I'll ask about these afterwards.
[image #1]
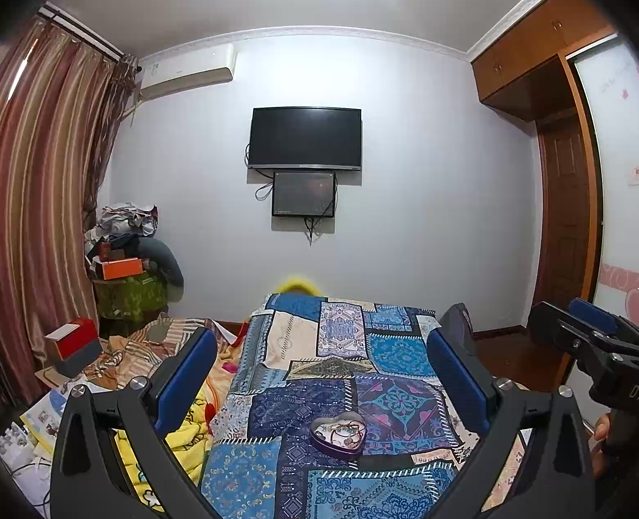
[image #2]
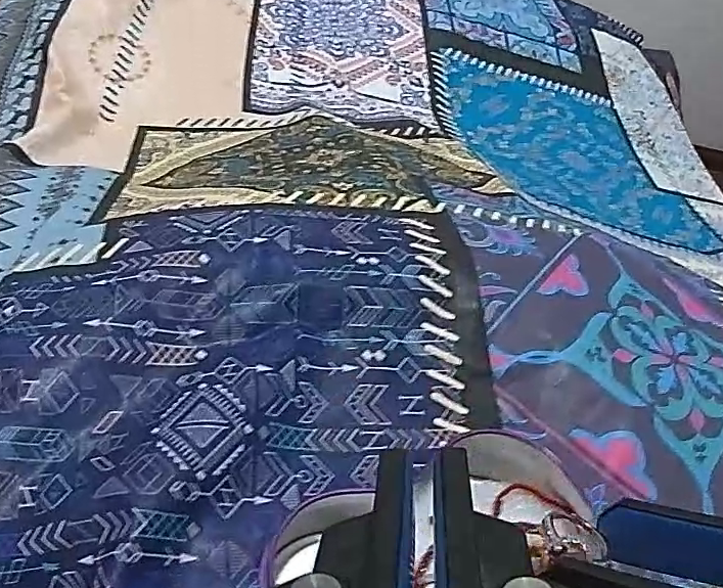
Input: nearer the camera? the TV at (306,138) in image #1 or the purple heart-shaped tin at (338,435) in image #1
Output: The closer one is the purple heart-shaped tin.
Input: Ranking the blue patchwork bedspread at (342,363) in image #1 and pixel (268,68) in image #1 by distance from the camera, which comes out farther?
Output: Pixel (268,68) in image #1, by depth.
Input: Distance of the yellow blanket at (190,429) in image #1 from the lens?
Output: Estimated at 1.4 feet.
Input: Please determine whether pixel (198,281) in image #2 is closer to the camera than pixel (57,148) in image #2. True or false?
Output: true
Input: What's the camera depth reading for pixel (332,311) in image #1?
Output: 3.2 feet, roughly.
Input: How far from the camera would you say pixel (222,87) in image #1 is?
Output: Estimated at 4.8 feet.
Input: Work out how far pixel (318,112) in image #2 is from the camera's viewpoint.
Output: Close to 1.5 feet.
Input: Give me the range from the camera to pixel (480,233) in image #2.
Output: The depth is 0.9 feet.
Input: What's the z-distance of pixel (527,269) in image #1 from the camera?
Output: Around 5.6 feet.
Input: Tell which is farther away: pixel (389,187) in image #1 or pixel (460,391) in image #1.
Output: I think pixel (389,187) in image #1.
